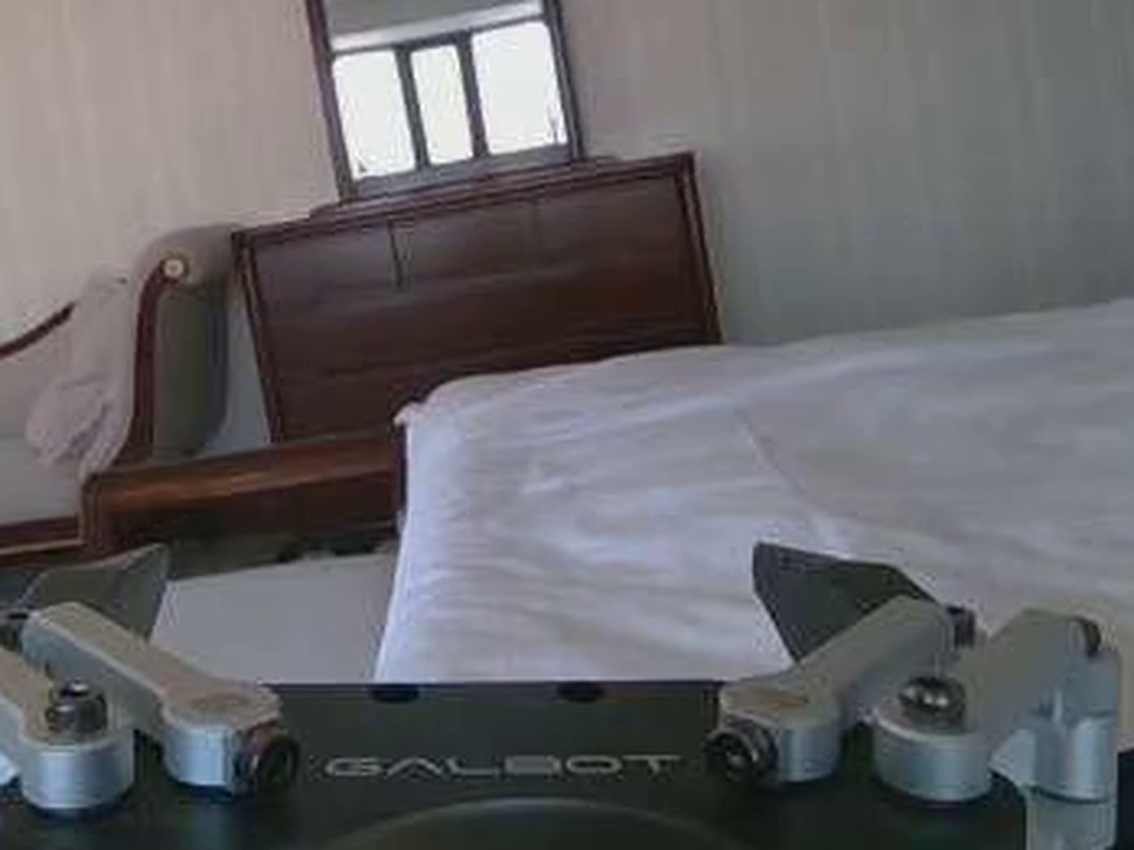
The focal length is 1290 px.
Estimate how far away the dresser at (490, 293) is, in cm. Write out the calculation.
Real size ≈ 113.4 cm
Opposite edges: (256, 334), (705, 256)
Size in pixels = √((705 - 256)² + (334 - 256)²) = 456 px
Depth = focal length × real size / size in pixels = 1290 × 113.4 / 456 = 320.8 cm
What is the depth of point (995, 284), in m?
3.536
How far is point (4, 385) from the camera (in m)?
3.670
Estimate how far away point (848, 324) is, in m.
3.579
